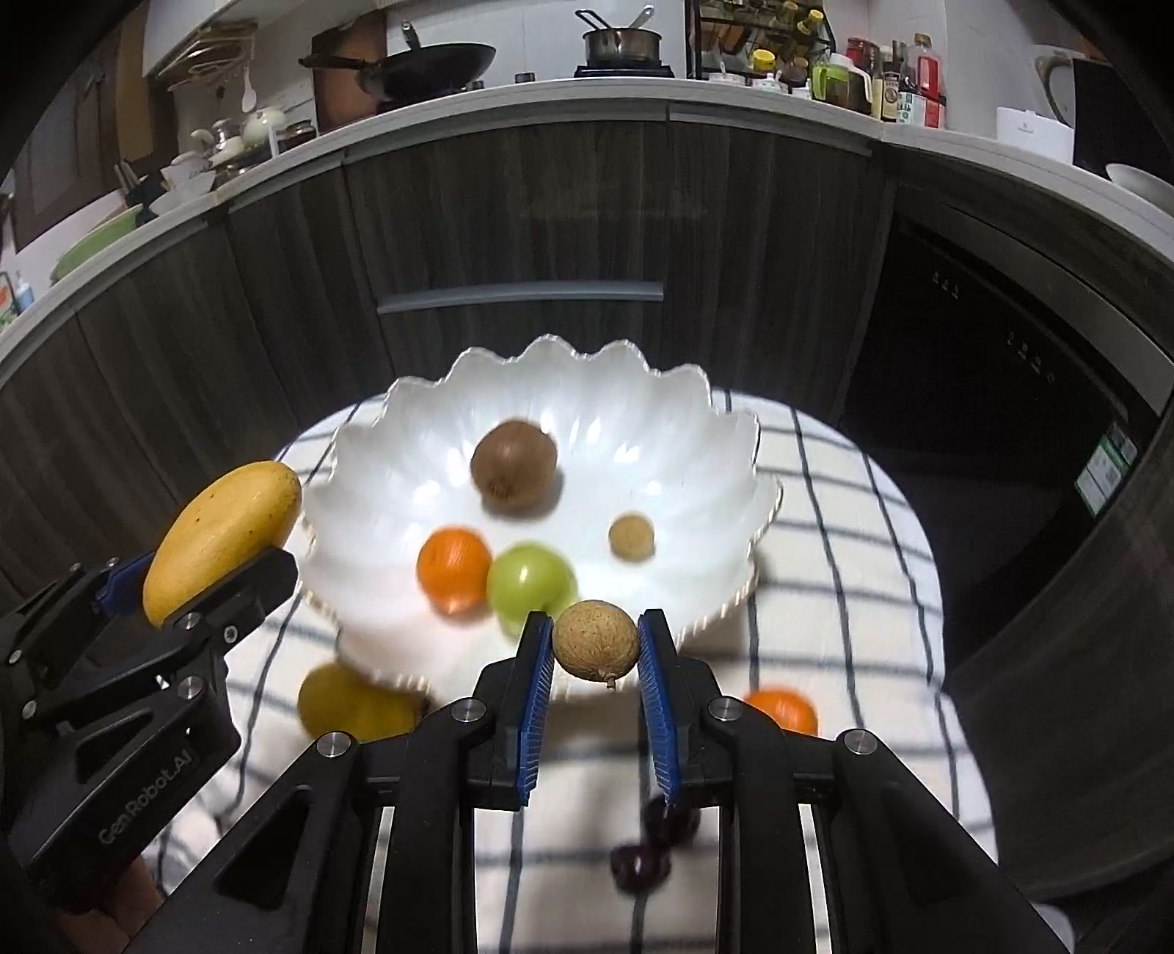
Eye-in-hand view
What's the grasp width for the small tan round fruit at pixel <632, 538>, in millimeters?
~27 millimeters.
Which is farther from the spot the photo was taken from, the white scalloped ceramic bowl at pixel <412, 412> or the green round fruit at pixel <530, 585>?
The white scalloped ceramic bowl.
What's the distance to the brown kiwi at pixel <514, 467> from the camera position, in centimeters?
~27.6 centimeters.
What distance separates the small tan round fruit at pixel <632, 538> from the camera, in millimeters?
~264 millimeters.
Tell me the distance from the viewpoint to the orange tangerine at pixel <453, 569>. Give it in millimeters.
~233 millimeters.
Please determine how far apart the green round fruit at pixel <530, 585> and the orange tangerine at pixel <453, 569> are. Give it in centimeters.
~4.6 centimeters.
